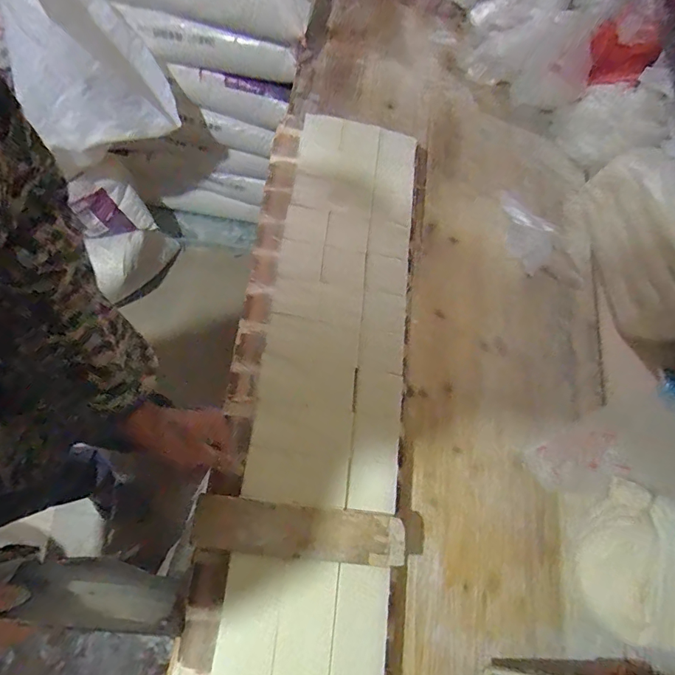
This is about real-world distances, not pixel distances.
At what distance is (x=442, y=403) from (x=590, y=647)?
0.42 meters

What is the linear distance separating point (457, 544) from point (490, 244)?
0.55 meters

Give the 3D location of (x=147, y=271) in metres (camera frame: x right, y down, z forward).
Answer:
(-0.618, -0.208, 1.404)

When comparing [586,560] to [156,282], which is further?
[156,282]

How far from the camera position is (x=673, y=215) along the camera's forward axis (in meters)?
0.76

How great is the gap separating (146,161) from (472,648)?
4.436 ft

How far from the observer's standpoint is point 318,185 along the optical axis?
77.0 centimetres

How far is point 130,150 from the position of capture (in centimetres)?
120.9

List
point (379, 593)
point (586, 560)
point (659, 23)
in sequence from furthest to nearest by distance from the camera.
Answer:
point (659, 23) → point (586, 560) → point (379, 593)

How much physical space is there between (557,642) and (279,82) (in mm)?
1177

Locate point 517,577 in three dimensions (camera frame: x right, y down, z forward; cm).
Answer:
(27.0, 36.3, 62.7)

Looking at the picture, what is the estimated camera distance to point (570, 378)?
75.2cm

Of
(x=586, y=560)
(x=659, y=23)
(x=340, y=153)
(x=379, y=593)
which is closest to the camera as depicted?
(x=379, y=593)

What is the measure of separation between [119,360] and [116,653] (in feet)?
2.45

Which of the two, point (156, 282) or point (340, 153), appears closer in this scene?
point (340, 153)

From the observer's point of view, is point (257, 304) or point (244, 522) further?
point (257, 304)

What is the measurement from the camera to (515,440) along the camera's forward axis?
0.69 meters

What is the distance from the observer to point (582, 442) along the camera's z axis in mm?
671

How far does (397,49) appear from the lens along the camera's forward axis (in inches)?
37.71

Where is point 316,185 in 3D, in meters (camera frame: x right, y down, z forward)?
(-0.038, -0.262, 0.766)

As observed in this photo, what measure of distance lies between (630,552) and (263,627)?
513mm

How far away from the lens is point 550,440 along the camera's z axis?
68.3 cm

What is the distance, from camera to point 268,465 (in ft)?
1.88
